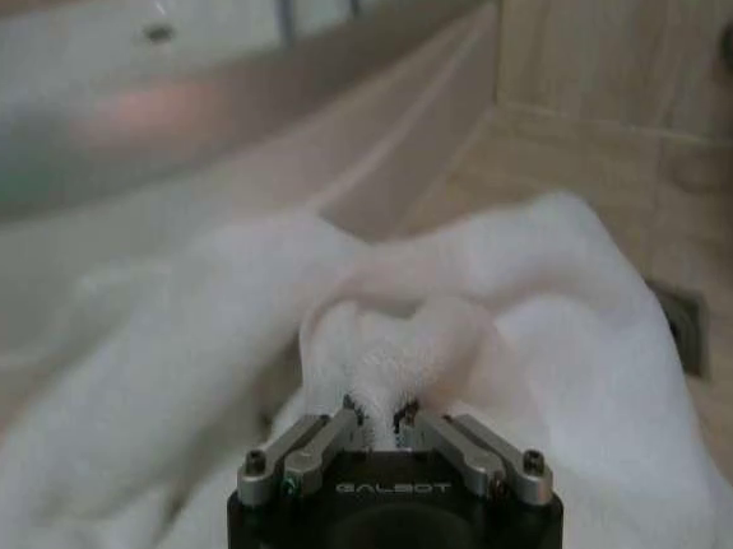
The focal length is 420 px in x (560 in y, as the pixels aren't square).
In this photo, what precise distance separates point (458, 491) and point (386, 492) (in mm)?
22

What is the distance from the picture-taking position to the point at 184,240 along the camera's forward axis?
373 mm

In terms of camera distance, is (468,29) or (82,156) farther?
(468,29)

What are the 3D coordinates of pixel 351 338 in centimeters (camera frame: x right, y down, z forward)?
(-0.7, 2.3, 20.5)

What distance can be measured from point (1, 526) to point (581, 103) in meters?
0.84

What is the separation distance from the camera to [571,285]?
0.817 feet

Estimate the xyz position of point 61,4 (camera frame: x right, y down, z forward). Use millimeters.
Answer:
(-677, -450, 898)

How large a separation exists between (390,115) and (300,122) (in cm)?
13.8

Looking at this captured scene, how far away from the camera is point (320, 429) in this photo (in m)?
0.15

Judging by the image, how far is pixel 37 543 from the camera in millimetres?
221

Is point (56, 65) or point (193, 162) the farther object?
point (56, 65)

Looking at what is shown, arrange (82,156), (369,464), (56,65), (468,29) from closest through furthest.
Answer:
1. (369,464)
2. (82,156)
3. (468,29)
4. (56,65)

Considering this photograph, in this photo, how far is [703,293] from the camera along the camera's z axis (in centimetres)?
45.5

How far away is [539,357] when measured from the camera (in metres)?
0.24

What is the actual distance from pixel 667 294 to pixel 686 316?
2.7cm

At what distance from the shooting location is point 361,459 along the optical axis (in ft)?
0.47

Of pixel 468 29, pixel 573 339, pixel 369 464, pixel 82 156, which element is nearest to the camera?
pixel 369 464

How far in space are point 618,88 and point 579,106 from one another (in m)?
0.06

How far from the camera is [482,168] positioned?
2.140 feet

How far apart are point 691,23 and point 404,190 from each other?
0.48 m

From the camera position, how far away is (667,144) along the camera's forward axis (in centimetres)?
66.4

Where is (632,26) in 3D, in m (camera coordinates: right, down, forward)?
(0.421, -0.294, 0.652)

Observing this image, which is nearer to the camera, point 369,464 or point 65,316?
point 369,464
